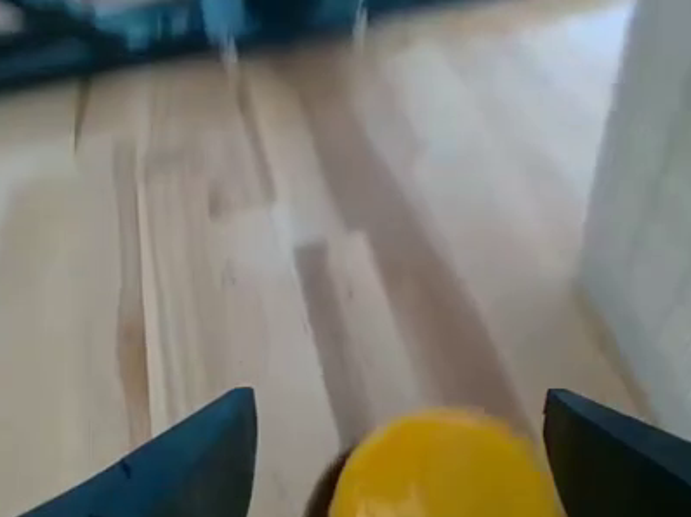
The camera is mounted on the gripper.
Depth aside, aligning with the yellow cap located at <448, 510> needs a move of 1 cm to the right and 2 cm down.
The distance from the camera to the yellow cap located at <448, 510> is 11 cm.
